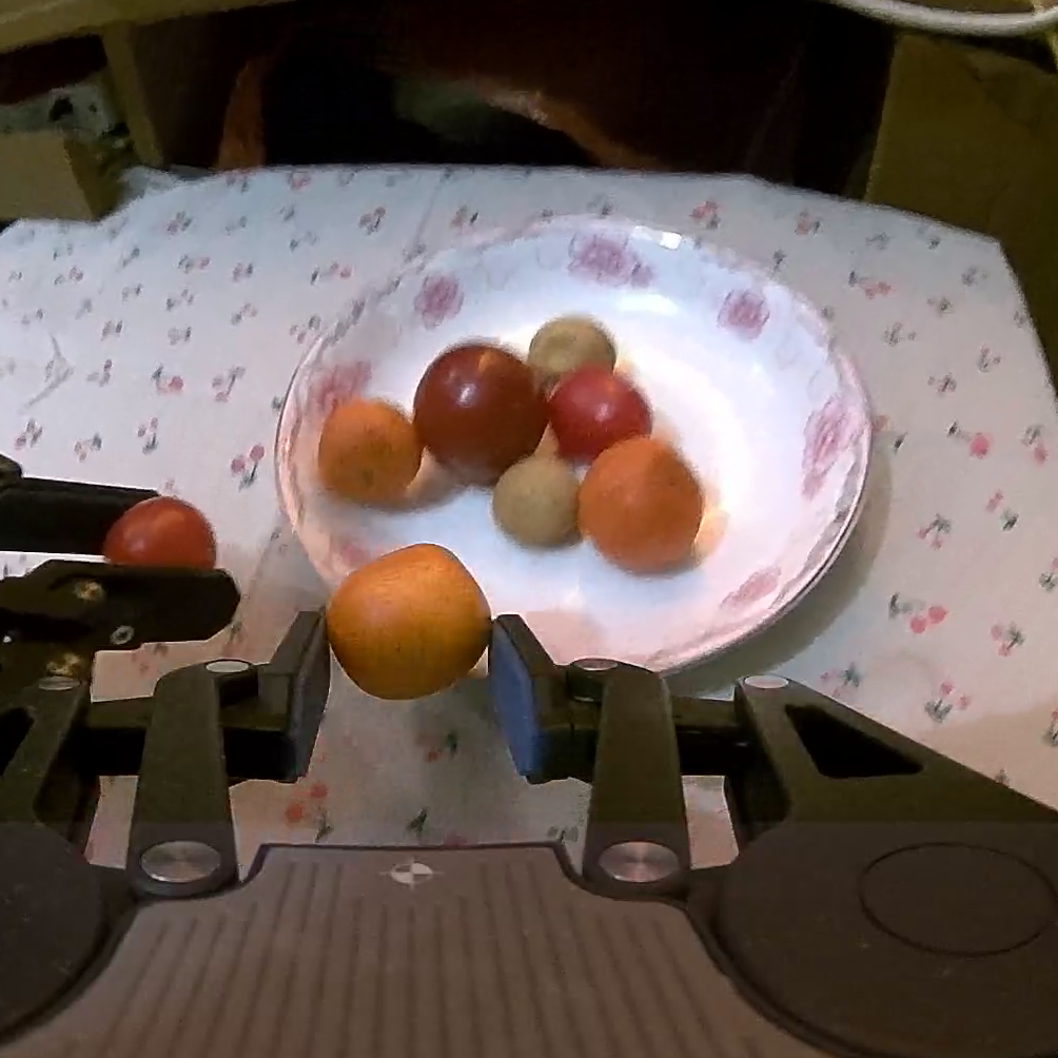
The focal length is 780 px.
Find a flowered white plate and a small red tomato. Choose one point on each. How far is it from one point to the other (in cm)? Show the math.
Flowered white plate: at (746, 383), depth ≈ 24.8 cm
Small red tomato: at (600, 407), depth ≈ 22.6 cm
Difference in the image plane ≈ 5.9 cm
Depth difference = 24.8 - 22.6 = 2.2 cm
Total distance = sqrt(difference in the image plane^2 + depth difference^2) = sqrt(5.9^2 + 2.2^2) = 6.3 cm
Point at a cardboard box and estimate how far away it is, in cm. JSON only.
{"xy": [975, 140], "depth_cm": 26.7}
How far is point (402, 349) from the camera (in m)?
0.280
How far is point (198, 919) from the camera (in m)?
0.049
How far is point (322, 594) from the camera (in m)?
0.238
